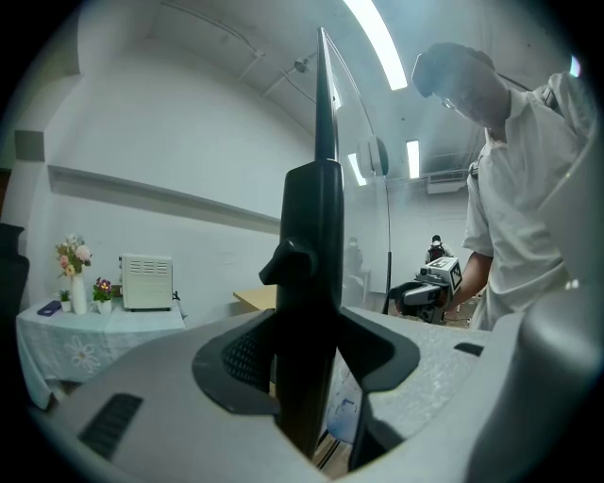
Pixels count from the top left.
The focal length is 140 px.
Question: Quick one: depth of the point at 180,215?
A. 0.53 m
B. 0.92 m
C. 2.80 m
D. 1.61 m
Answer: B

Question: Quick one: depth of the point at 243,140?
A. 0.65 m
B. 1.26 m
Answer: B

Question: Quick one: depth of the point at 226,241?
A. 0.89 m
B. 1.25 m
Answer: B

